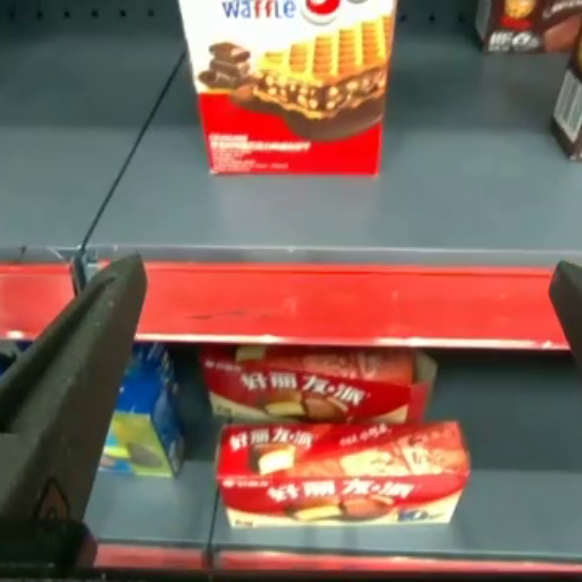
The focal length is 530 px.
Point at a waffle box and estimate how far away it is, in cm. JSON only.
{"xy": [290, 55], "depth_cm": 26.9}
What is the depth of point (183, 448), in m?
0.64
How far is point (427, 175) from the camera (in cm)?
31.1
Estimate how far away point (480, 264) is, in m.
0.26
